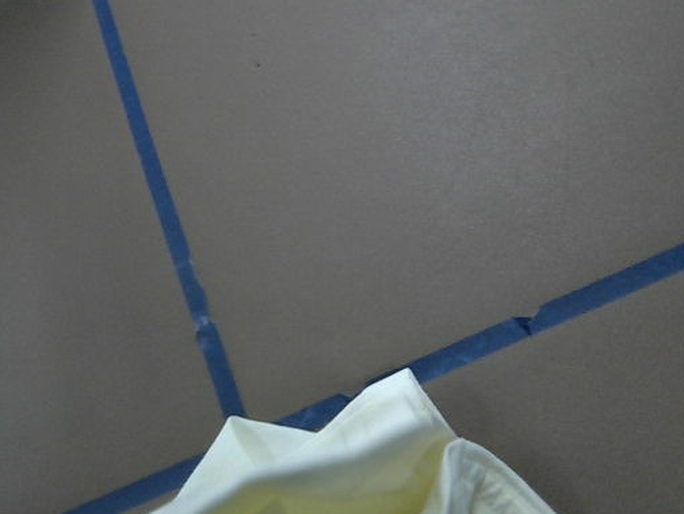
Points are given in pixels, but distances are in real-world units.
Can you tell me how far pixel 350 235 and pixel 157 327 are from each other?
100mm

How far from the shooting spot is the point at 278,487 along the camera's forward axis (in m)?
0.246

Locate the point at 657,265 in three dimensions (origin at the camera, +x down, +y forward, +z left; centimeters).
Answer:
(0.3, 26.1, -12.8)

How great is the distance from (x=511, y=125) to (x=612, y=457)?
149mm

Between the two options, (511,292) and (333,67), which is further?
(333,67)

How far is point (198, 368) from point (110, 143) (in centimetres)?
14.2

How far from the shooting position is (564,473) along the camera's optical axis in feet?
0.782

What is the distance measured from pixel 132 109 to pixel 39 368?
14.8 centimetres

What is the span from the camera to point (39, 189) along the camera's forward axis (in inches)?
13.31

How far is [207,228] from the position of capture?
1.010 feet

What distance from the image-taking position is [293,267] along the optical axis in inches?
11.44

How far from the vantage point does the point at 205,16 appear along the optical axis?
359 mm

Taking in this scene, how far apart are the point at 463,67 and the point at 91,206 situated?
0.675ft

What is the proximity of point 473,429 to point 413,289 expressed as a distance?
0.062 m

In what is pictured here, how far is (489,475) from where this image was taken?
236 mm

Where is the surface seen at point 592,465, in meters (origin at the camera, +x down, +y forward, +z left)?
(0.077, 0.238, -0.093)

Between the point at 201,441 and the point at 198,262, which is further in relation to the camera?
the point at 198,262

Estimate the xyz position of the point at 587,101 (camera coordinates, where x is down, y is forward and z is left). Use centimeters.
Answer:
(-7.2, 29.3, -11.3)

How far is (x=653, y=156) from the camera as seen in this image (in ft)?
0.910

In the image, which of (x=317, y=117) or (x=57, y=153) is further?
(x=57, y=153)

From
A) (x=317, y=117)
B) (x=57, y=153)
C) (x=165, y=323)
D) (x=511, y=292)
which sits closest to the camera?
(x=511, y=292)

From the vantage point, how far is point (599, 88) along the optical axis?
29.4 cm

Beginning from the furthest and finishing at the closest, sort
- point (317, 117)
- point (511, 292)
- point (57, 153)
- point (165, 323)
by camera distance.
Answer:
1. point (57, 153)
2. point (317, 117)
3. point (165, 323)
4. point (511, 292)
